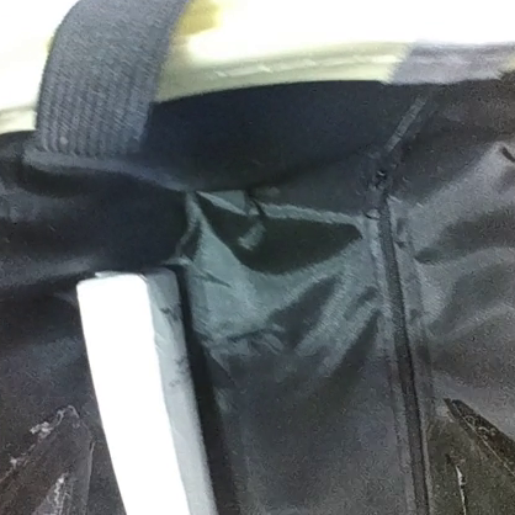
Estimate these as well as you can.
The distance from the gripper fingertips to the pale bar is what?
1: 15.9 centimetres 2: 5.3 centimetres 3: 3.1 centimetres 4: 9.2 centimetres
2
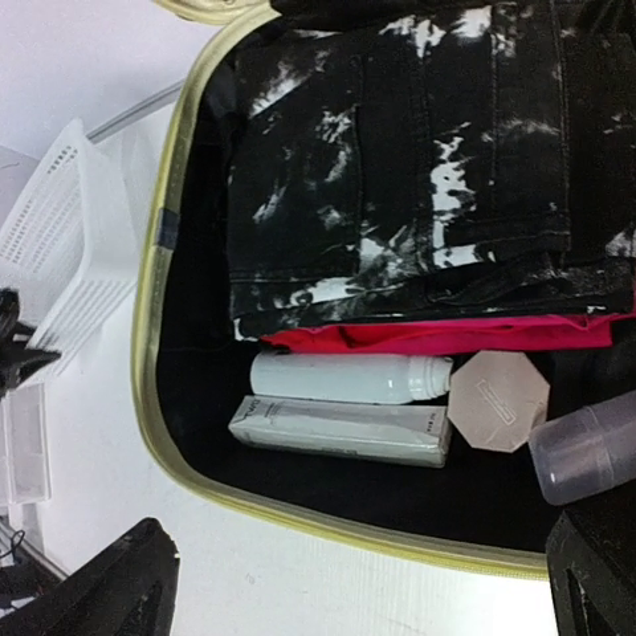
The distance from the gripper fingertips to the frosted tub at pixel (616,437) is what?
1: 37.4 centimetres 2: 166.5 centimetres 3: 78.9 centimetres 4: 17.7 centimetres
4
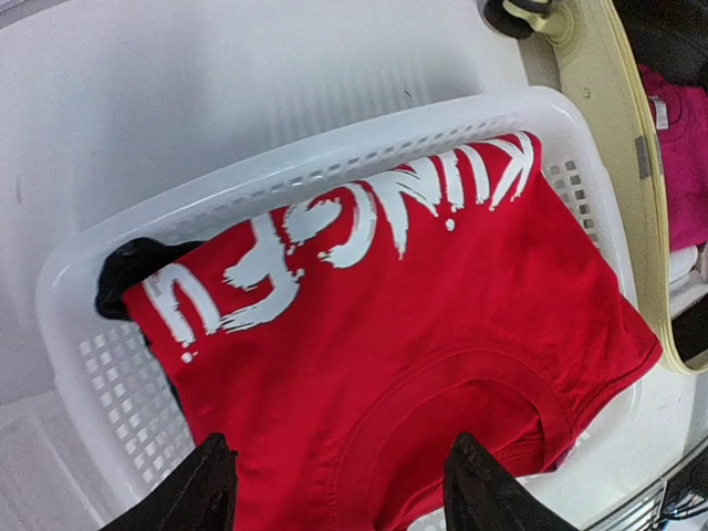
The distance from the gripper fingertips to the red shirt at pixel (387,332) is what?
1: 11.0 centimetres 2: 42.3 centimetres 3: 83.0 centimetres 4: 21.6 centimetres
1
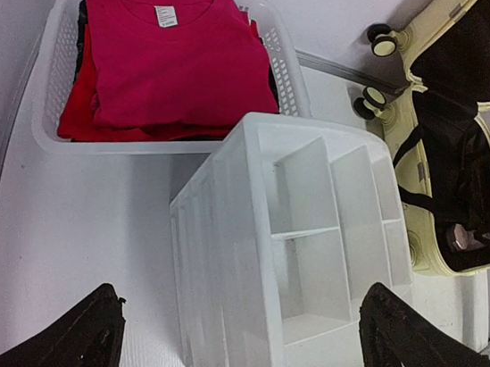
The distance from the gripper fingertips to the white ribbed plastic drawer organiser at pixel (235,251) is what?
1: 18.0 centimetres 2: 8.2 centimetres
2
